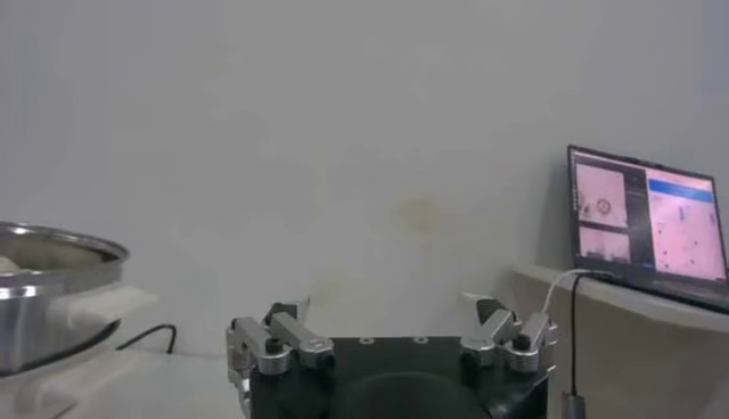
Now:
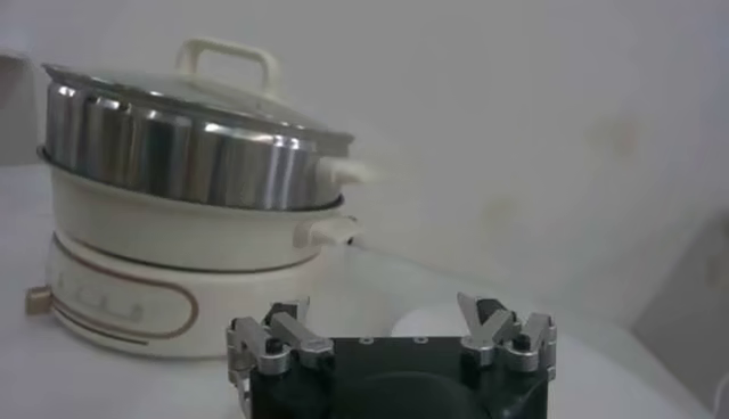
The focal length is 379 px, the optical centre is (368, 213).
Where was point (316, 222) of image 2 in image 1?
[51, 378]
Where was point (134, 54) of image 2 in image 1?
out of view
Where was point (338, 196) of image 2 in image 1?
[100, 330]
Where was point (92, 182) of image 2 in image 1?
out of view
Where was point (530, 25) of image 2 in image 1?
[332, 122]
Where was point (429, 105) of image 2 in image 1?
[247, 196]
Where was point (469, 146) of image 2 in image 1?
[290, 233]
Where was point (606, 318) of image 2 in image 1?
hidden
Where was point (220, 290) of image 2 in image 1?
out of view
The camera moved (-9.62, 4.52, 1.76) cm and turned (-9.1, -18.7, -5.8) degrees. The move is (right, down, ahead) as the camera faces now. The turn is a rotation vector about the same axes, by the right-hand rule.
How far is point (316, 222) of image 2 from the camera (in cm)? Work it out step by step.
Same point in image 1: (51, 378)
Lens distortion: small
Without the rotation = (51, 378) rotated by (9.1, 18.7, 5.8) degrees = (221, 268)
Parallax in x = 221 - 316 = -95 px
Pixels from centre = 221 - 368 = -147 px
Depth = (focal length * move right - pixels from centre * move ahead) / parallax = (379 * (-9.62) - (-147) * 1.76) / (-95) = (-3645.98 - (-258.72)) / (-95) = -3387.26 / (-95) = 35.7 cm
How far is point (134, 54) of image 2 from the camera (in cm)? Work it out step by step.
Same point in image 1: out of view, so can't triangulate
Depth ~ 80.7 cm
